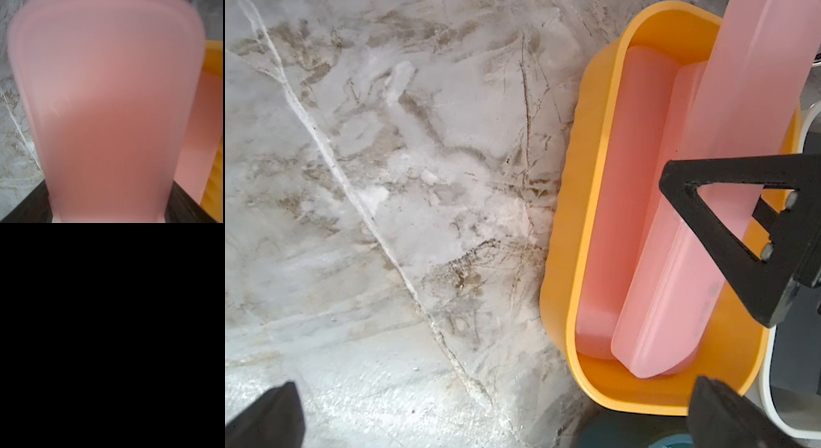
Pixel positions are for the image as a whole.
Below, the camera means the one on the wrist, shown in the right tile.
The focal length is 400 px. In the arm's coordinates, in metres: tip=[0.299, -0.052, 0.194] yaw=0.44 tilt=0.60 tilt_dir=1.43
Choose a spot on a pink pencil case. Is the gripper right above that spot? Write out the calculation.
Pink pencil case: at (755, 99)
Where the gripper would land: (399, 265)
Gap right in the picture ≈ 0.159 m
Gap up in the picture ≈ 0.088 m
Picture right, in the arm's axes = (cos(yaw), sin(yaw)) = (cos(0.44), sin(0.44)) = (0.905, 0.426)
Picture up, in the arm's axes = (-sin(yaw), cos(yaw)) = (-0.426, 0.905)
Move = gap right · picture right + gap up · picture up = 0.159 · (0.905, 0.426) + 0.088 · (-0.426, 0.905) = (0.106, 0.147) m
Target = tip + move = (0.299, -0.052) + (0.106, 0.147) = (0.405, 0.095) m
Length of the move = √(0.106² + 0.147²) = 0.181 m
Lined up (within 0.02 m)? 0.181 ≥ 0.02, so no
